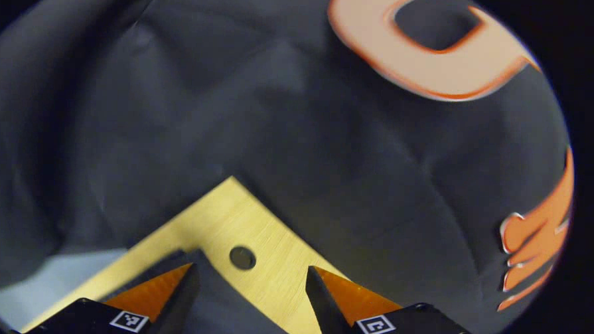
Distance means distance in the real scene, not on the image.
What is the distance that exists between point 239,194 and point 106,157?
442 mm

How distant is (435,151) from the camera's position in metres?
0.30

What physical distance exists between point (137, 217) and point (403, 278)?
0.88 m

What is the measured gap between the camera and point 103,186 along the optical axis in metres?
0.50

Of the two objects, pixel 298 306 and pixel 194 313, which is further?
pixel 298 306

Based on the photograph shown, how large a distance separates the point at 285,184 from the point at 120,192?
563 mm

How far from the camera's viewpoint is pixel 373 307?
0.287 feet

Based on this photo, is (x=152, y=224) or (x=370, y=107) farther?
(x=152, y=224)

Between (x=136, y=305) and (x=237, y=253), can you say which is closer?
(x=136, y=305)

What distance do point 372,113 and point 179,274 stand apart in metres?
0.35

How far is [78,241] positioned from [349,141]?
1091mm

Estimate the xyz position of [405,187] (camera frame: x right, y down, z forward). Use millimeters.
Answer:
(202, 37, 354)

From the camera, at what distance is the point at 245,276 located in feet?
1.13

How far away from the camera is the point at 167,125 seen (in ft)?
1.49

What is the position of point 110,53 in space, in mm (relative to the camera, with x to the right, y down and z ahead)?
(-361, -291, 250)

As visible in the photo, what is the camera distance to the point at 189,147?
50.4 cm

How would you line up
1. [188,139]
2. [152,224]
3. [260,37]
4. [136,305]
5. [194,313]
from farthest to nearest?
1. [152,224]
2. [188,139]
3. [260,37]
4. [194,313]
5. [136,305]

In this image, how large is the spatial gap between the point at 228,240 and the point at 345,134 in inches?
12.57

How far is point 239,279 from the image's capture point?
0.33 meters

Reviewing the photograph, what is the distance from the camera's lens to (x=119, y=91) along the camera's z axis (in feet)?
1.11

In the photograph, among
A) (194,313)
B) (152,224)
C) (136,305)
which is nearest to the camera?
(136,305)

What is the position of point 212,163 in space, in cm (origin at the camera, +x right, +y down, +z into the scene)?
(-22.3, -1.5, 53.3)

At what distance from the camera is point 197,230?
1.158 ft
